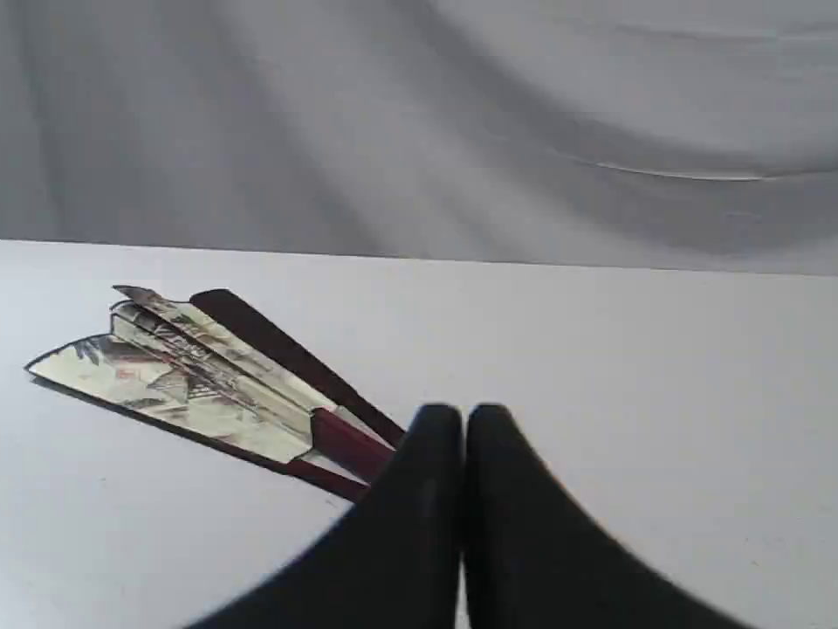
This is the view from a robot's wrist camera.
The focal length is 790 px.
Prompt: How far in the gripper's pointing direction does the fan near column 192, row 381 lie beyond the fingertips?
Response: 0.342 metres

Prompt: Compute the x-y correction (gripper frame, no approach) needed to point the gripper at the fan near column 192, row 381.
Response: left by 0.166 metres and down by 0.164 metres

